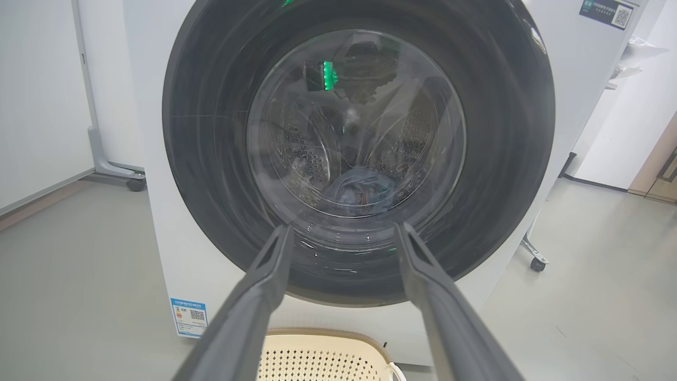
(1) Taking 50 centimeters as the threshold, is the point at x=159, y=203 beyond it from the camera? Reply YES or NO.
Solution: NO
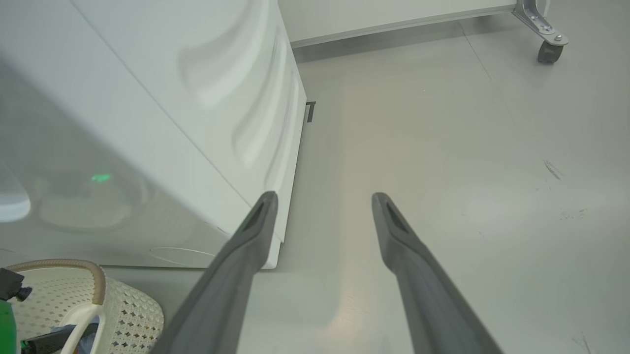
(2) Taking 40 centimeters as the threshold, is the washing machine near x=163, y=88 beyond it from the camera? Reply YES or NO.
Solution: NO
